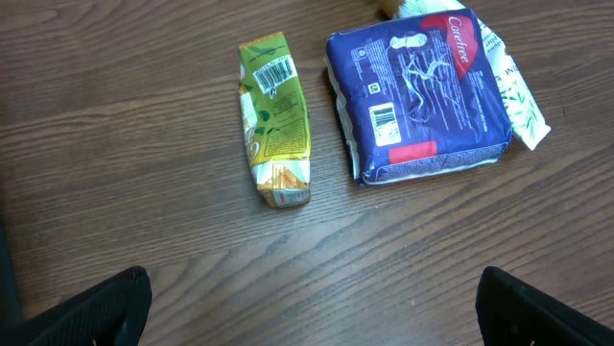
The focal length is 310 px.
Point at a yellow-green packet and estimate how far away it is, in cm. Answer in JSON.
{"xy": [273, 107], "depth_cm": 25.0}
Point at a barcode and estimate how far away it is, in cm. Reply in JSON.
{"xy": [278, 71], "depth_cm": 24.3}
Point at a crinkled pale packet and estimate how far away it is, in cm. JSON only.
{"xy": [531, 129], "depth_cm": 26.8}
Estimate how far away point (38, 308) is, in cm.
24.1
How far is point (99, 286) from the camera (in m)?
0.075
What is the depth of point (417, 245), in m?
0.269
